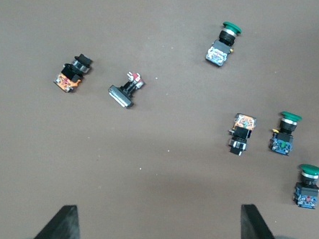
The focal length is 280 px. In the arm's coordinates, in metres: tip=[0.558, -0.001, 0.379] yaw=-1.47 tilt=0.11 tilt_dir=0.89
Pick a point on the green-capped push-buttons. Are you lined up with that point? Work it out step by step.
Green-capped push-buttons: pixel (284, 132)
Going straight down, the gripper lands at: (186, 135)
Error right in the picture: about 0.186 m
Error up in the picture: about 0.005 m
Picture right, in the arm's axes = (cos(yaw), sin(yaw)) = (cos(-1.47), sin(-1.47)) = (0.101, -0.995)
Picture up, in the arm's axes = (-sin(yaw), cos(yaw)) = (0.995, 0.101)
Move = error right * picture right + error up * picture up = 0.186 * (0.101, -0.995) + 0.005 * (0.995, 0.101) = (0.024, -0.185) m
Goal = tip + move = (0.558, -0.001) + (0.024, -0.185) = (0.582, -0.186) m
Distance to move = sqrt(0.024^2 + (-0.185)^2) = 0.187 m
Lined up (within 0.02 m)? 0.187 >= 0.02, so no
